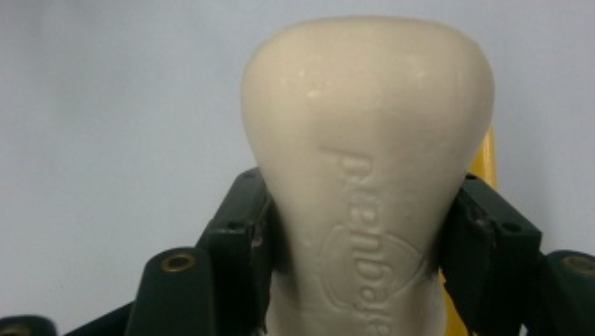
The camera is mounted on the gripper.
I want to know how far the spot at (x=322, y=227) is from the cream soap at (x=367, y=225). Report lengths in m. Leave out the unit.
0.008
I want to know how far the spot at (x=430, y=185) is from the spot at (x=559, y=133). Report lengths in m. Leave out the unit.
0.182
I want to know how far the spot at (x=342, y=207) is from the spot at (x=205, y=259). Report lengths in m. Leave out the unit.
0.025
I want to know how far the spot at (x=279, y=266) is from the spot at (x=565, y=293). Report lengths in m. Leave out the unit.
0.050
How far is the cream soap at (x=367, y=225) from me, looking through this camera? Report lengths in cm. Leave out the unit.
6.9
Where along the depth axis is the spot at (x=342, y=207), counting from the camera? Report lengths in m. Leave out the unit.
0.068
